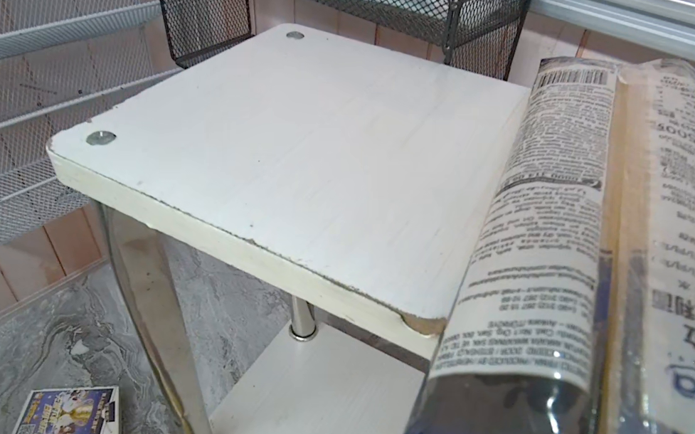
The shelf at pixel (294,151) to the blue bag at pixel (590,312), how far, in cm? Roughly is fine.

15 centimetres

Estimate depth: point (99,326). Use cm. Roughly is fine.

58 centimetres

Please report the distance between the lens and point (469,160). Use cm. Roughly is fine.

23 centimetres

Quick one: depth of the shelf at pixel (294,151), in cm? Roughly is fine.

23 centimetres

